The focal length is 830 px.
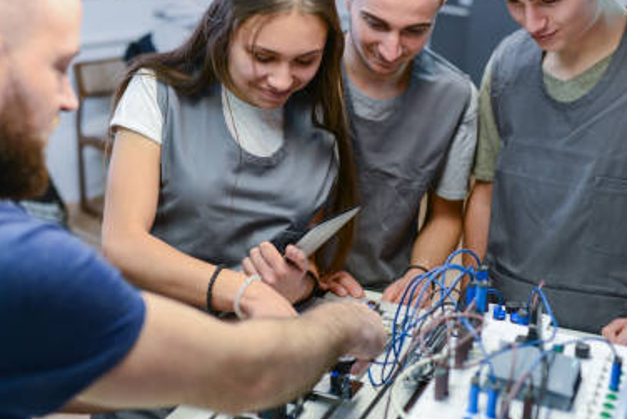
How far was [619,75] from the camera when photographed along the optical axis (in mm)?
1631

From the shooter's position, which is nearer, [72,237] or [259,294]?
[72,237]

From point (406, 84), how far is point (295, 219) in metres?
0.40

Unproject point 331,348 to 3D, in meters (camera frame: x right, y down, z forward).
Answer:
(0.02, 0.17, 1.03)

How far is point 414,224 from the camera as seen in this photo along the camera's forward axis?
184 cm

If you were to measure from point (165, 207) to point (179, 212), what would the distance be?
26 millimetres

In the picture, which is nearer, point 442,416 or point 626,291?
point 442,416

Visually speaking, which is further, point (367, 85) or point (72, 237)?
point (367, 85)

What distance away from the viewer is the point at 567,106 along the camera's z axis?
1.69m

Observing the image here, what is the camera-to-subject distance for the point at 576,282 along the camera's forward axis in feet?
5.66

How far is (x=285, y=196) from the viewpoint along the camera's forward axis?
157 centimetres

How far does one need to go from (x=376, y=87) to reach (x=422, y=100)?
10 centimetres

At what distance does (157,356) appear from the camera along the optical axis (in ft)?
2.75

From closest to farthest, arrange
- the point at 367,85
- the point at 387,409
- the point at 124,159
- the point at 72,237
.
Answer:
the point at 72,237, the point at 387,409, the point at 124,159, the point at 367,85

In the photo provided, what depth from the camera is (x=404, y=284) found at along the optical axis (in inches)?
65.4

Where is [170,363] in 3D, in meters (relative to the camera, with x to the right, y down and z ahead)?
(-0.15, 0.16, 0.85)

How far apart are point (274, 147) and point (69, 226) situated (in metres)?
2.78

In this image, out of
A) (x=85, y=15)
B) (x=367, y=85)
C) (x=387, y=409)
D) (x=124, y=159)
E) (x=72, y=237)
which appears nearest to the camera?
(x=72, y=237)

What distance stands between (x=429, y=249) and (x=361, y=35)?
47cm

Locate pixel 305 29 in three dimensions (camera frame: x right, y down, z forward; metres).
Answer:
(-0.01, -0.31, 1.43)

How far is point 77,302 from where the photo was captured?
76cm

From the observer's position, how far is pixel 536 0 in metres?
1.58

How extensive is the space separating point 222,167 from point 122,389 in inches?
28.8
